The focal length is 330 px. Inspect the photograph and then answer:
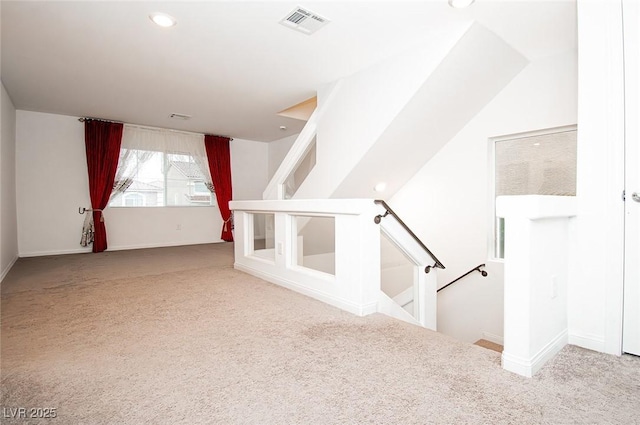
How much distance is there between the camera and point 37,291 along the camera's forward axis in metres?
3.47

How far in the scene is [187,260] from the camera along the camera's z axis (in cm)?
536

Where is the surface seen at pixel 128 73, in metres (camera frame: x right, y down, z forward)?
(-2.34, -1.70, 4.04)

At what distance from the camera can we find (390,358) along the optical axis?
6.40 feet

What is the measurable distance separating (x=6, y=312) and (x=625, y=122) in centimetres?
481

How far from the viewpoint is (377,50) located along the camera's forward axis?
3.48m

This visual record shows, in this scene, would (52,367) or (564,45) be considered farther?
(564,45)

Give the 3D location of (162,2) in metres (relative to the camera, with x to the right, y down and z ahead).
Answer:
(-1.25, -1.67, 2.63)

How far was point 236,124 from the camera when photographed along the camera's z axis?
6672 millimetres

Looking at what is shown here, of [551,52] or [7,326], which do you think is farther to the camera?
[551,52]

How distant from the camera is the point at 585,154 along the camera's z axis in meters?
2.12

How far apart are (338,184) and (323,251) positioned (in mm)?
1389

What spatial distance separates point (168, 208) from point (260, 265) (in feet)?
13.5

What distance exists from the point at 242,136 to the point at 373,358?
22.4ft

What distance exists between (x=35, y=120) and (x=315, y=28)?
566 centimetres

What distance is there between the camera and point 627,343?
2.01 meters

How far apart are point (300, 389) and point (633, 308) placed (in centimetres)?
205

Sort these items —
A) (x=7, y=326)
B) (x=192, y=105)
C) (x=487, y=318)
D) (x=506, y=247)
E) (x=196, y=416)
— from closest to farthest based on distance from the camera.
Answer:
1. (x=196, y=416)
2. (x=506, y=247)
3. (x=7, y=326)
4. (x=487, y=318)
5. (x=192, y=105)

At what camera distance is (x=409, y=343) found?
2150 millimetres

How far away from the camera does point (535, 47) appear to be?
11.2 ft

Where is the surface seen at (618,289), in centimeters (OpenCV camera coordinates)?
(182, 47, 201)

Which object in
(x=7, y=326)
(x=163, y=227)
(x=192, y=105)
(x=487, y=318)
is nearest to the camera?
(x=7, y=326)

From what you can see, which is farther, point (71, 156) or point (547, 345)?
point (71, 156)
